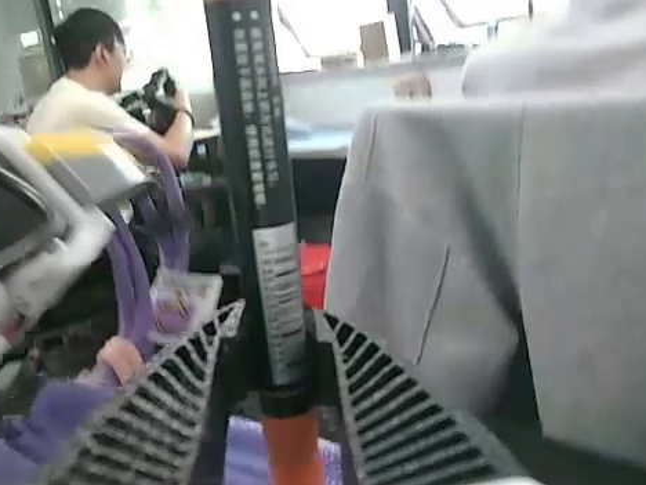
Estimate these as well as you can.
The estimated depth of the pen at 254,166 from the camera is 12cm.
The surface at 250,196 has a depth from the camera of 12cm.
The vector from the surface at 250,196 to the surface at 421,254 has a length of 45cm.
The surface at 268,245 sits 13cm from the camera.
